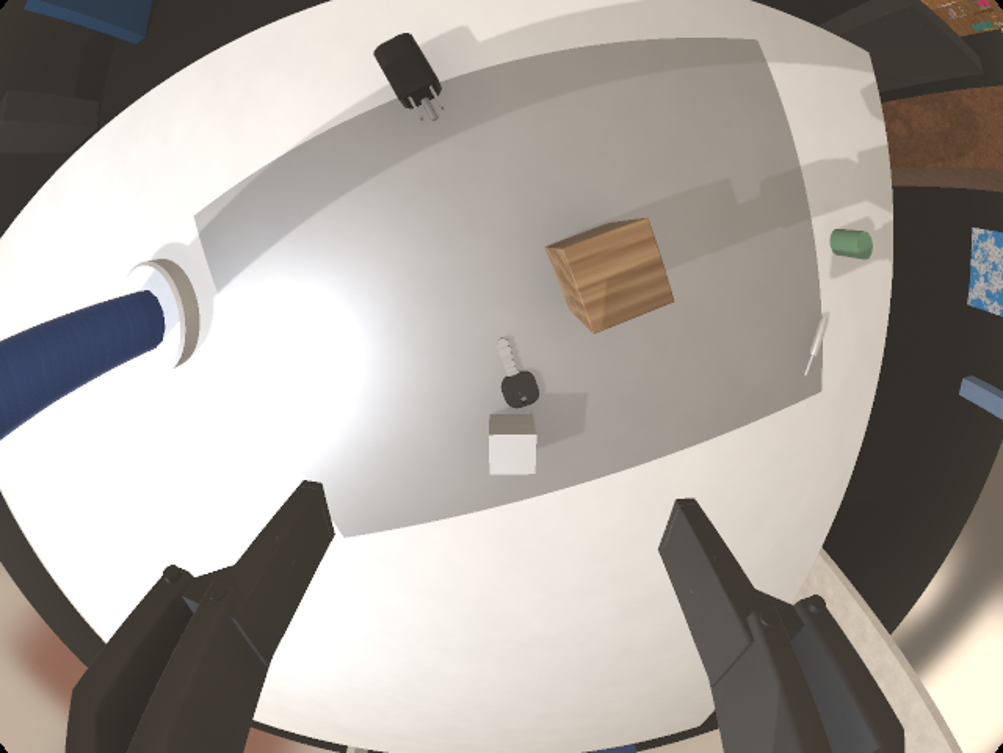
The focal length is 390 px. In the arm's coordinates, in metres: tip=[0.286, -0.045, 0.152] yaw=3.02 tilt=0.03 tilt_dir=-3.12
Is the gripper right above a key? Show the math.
Key: at (516, 380)
Going straight down, the gripper lands at: (498, 365)
Offset right in the picture ~ 0.011 m
Offset up in the picture ~ -0.009 m
Picture right, in the arm's axes = (cos(yaw), sin(yaw)) = (cos(3.02), sin(3.02)) = (-0.993, 0.121)
Picture up, in the arm's axes = (-sin(yaw), cos(yaw)) = (-0.121, -0.993)
Move = offset right * picture right + offset up * picture up = 0.011 * (-0.993, 0.121) + (-0.009) * (-0.121, -0.993) = (-0.010, 0.010) m
New position = tip + move = (0.286, -0.045) + (-0.010, 0.010) = (0.276, -0.035) m
Length of the move = sqrt((-0.010)**2 + 0.010**2) = 0.014 m
Lined up (within 0.02 m)? 0.014 < 0.02, so yes
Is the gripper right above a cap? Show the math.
Cap: at (851, 243)
Going straight down, the gripper lands at: (498, 365)
Offset right in the picture ~ 0.250 m
Offset up in the picture ~ 0.113 m
Picture right, in the arm's axes = (cos(yaw), sin(yaw)) = (cos(3.02), sin(3.02)) = (-0.993, 0.121)
Picture up, in the arm's axes = (-sin(yaw), cos(yaw)) = (-0.121, -0.993)
Move = offset right * picture right + offset up * picture up = 0.250 * (-0.993, 0.121) + 0.113 * (-0.121, -0.993) = (-0.262, -0.082) m
New position = tip + move = (0.286, -0.045) + (-0.262, -0.082) = (0.024, -0.127) m
Length of the move = sqrt((-0.262)**2 + (-0.082)**2) = 0.275 m
Lined up (within 0.02 m)? 0.275 >= 0.02, so no
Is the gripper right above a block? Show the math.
Block: at (511, 444)
Going straight down, the gripper lands at: (498, 365)
Offset right in the picture ~ 0.009 m
Offset up in the picture ~ -0.040 m
Picture right, in the arm's axes = (cos(yaw), sin(yaw)) = (cos(3.02), sin(3.02)) = (-0.993, 0.121)
Picture up, in the arm's axes = (-sin(yaw), cos(yaw)) = (-0.121, -0.993)
Move = offset right * picture right + offset up * picture up = 0.009 * (-0.993, 0.121) + (-0.040) * (-0.121, -0.993) = (-0.004, 0.041) m
New position = tip + move = (0.286, -0.045) + (-0.004, 0.041) = (0.282, -0.004) m
Length of the move = sqrt((-0.004)**2 + 0.041**2) = 0.041 m
Lined up (within 0.02 m)? 0.041 >= 0.02, so no
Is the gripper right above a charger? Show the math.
Charger: at (409, 74)
Going straight down, the gripper lands at: (498, 365)
Offset right in the picture ~ -0.054 m
Offset up in the picture ~ 0.171 m
Picture right, in the arm's axes = (cos(yaw), sin(yaw)) = (cos(3.02), sin(3.02)) = (-0.993, 0.121)
Picture up, in the arm's axes = (-sin(yaw), cos(yaw)) = (-0.121, -0.993)
Move = offset right * picture right + offset up * picture up = -0.054 * (-0.993, 0.121) + 0.171 * (-0.121, -0.993) = (0.033, -0.176) m
New position = tip + move = (0.286, -0.045) + (0.033, -0.176) = (0.319, -0.221) m
Length of the move = sqrt(0.033**2 + (-0.176)**2) = 0.179 m
Lined up (within 0.02 m)? 0.179 >= 0.02, so no
